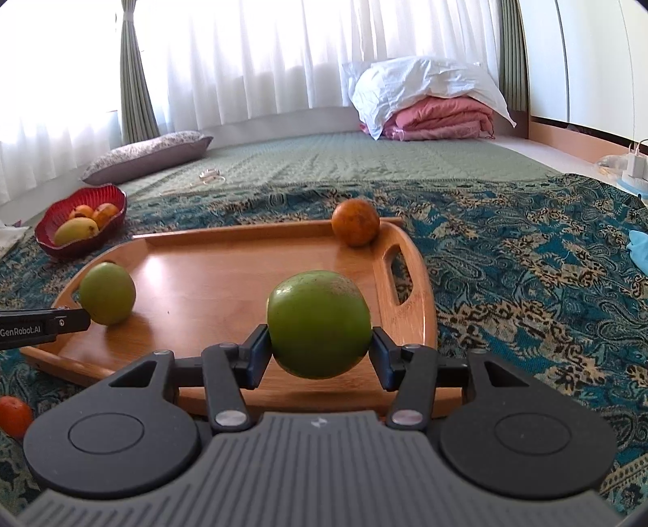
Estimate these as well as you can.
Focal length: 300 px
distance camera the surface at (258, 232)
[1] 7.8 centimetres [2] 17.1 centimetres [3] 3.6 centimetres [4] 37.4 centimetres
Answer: 4
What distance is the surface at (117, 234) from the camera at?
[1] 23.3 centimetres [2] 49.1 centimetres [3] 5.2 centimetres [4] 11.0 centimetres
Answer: 2
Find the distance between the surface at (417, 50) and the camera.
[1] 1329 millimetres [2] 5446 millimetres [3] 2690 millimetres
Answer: 1
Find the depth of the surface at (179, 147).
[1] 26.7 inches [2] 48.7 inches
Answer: 2
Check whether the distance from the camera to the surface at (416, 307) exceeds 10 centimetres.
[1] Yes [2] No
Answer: 1
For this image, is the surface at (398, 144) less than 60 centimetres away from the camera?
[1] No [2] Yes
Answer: 1
